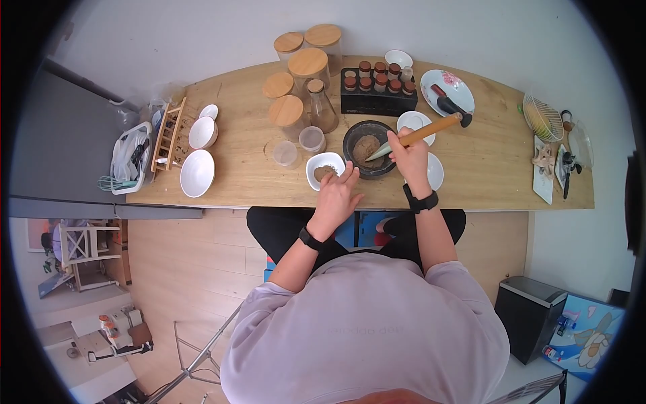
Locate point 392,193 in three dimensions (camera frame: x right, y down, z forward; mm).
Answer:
(178, -29, 539)

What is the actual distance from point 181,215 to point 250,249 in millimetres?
614

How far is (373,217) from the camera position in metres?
1.115

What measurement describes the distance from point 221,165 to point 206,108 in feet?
0.770

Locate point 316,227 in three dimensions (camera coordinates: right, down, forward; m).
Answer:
(-0.019, 0.046, 0.394)

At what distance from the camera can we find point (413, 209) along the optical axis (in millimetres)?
385

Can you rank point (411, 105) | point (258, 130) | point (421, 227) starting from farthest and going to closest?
1. point (258, 130)
2. point (411, 105)
3. point (421, 227)

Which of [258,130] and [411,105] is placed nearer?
[411,105]

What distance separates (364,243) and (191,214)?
1.234 m

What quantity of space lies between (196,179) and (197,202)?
0.100 m

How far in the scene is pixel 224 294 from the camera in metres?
1.344

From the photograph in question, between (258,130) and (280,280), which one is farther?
(258,130)

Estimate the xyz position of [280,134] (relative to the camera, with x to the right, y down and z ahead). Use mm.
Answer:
(-136, -205, 585)

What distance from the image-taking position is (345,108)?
0.547 meters

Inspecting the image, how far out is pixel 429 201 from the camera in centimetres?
35.4

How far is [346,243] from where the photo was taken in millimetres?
1095

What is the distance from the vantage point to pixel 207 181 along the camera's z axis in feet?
1.728

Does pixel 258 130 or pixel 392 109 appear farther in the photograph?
pixel 258 130

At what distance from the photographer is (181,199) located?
1.961 ft

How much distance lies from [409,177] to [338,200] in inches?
5.66

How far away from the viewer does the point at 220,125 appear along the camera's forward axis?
23.93 inches

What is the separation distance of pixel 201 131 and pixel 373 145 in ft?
1.830

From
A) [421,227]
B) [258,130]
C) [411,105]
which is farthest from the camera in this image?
[258,130]
